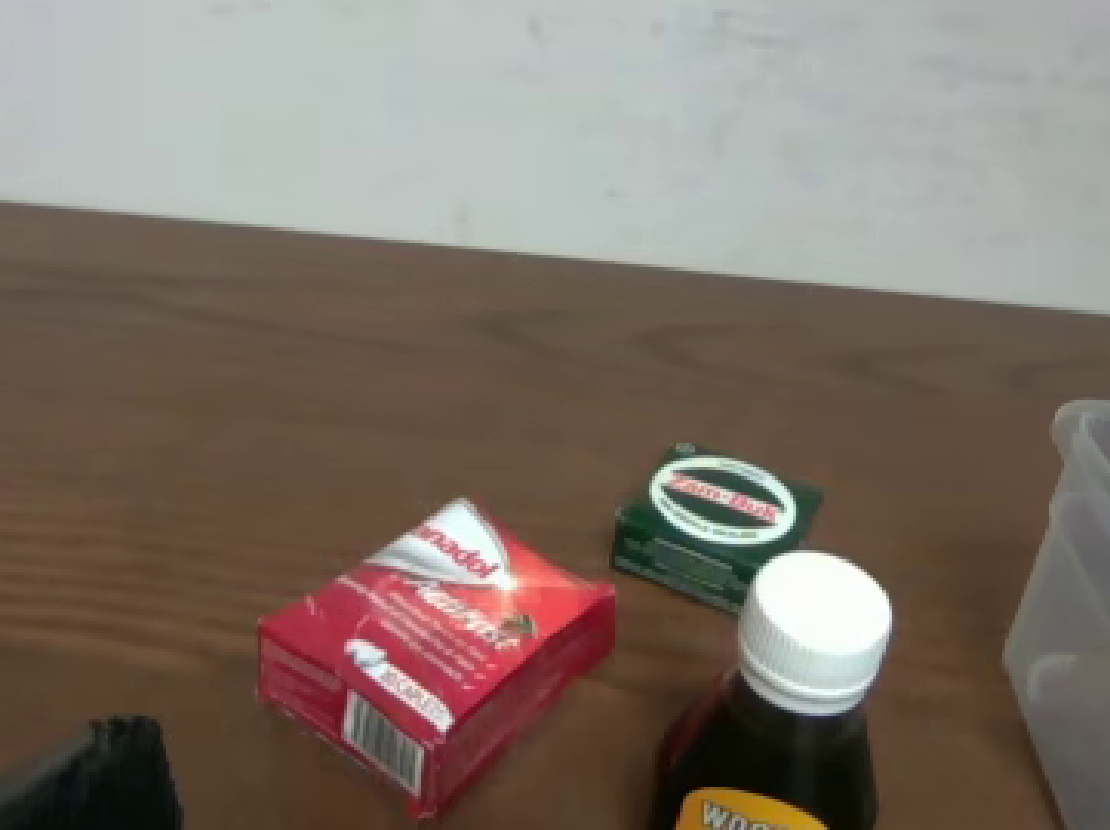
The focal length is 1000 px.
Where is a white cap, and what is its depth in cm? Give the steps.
Location: (816, 616)
Edge pixels: (788, 707), (838, 558)
Span in pixels = √((838 − 788)² + (707 − 558)²) = 157 px
Real span ≈ 3.3 cm
Distance from the camera = focal length × real span / span in pixels = 1000 × 3.3 / 157 = 21.0 cm
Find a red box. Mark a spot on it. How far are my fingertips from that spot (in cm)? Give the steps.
Where the fingertips would meet: at (614, 761), depth ≈ 9.5 cm
Red box: at (419, 656), depth ≈ 28.1 cm
Ahead = object depth − fingertip depth = 28.1 − 9.5 = 18.6 cm
Right of the fingertips ≈ -5.7 cm
Down from the fingertips ≈ 3.6 cm
Total distance = √(ahead² + right² + down²) = √(18.6² + (-5.7)² + 3.6²) = 19.8 cm
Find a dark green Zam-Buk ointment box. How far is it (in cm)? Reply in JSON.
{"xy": [721, 514], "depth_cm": 37.1}
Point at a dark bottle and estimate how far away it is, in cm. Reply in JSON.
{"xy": [761, 810], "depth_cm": 22.1}
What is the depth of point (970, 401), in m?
0.527
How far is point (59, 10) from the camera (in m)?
0.543
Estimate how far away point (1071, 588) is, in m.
0.306
